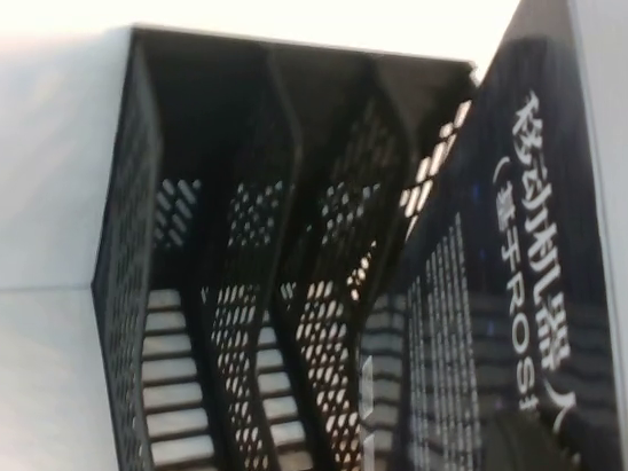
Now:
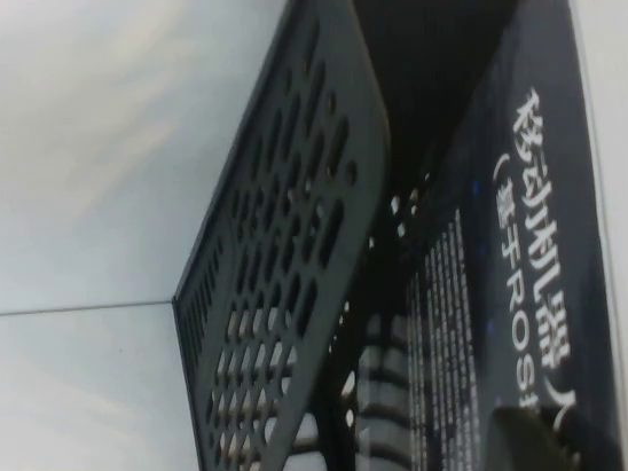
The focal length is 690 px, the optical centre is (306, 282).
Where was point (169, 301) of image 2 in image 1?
[87, 287]
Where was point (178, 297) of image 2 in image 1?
[93, 282]
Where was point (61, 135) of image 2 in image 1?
out of view
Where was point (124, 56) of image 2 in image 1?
[33, 90]
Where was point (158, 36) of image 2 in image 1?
[53, 76]
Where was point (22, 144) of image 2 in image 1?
out of view
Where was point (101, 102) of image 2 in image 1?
[21, 120]
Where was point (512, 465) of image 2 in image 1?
on the gripper
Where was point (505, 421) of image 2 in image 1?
on the gripper
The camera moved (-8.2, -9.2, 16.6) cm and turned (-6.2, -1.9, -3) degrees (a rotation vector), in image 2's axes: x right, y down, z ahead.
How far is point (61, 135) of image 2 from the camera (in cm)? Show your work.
In image 1: out of view, so can't triangulate
Estimated depth: about 30.1 cm
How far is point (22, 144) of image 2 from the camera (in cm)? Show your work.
In image 1: out of view, so can't triangulate
Estimated depth: about 30.0 cm
